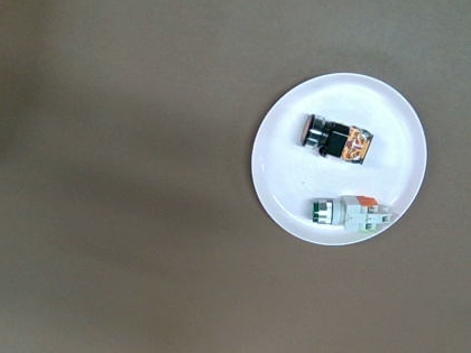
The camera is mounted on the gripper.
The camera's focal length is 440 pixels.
Is the white plate at (291, 174) more than 40 centimeters wide, edge to edge?
Answer:
No.
At what distance from the camera does the white plate at (291, 174) appear in cm? No need to be exact. Answer in a sentence.
Answer:
The distance between the lens and the white plate at (291, 174) is 48 centimeters.
